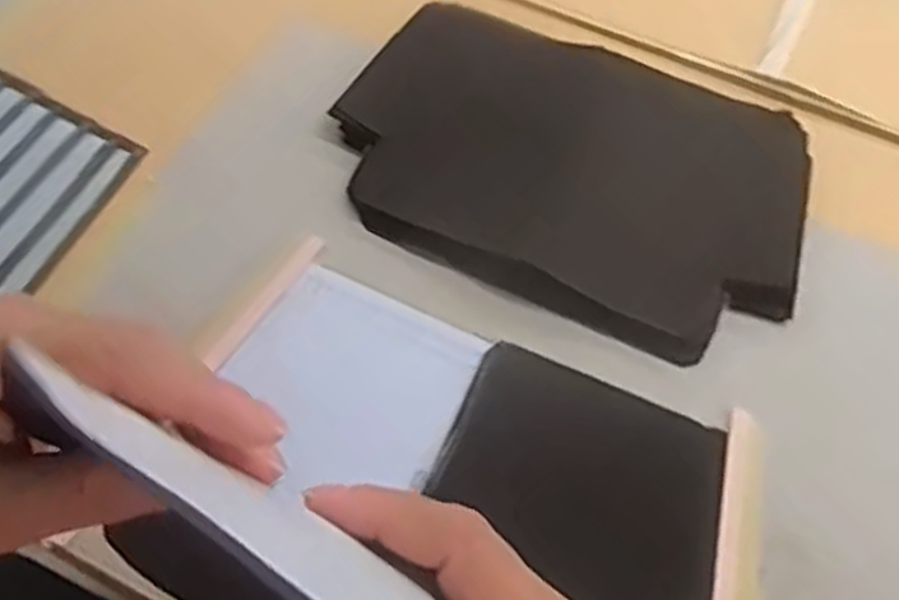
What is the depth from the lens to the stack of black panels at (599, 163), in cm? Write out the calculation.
Opposite edges: (329, 111), (799, 275)
Real size parallel to the image plane ≈ 31.6 cm
Size in pixels = √((799 − 329)² + (275 − 111)²) = 498 px
Focal length ≈ 930 px
Distance from the camera = focal length × real size ÷ size in pixels = 930 × 31.6 ÷ 498 = 59.0 cm
